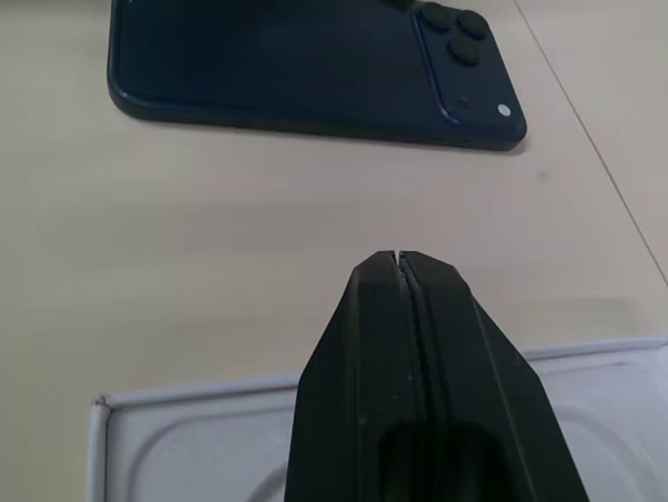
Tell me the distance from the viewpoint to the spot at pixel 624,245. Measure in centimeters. 21 cm
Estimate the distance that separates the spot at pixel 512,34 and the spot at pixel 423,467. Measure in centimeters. 25 cm
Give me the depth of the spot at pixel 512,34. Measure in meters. 0.25 m
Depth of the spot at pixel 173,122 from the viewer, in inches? 7 in
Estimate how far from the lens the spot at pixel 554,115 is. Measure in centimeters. 24 cm
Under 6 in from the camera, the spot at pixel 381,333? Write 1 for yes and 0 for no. 1
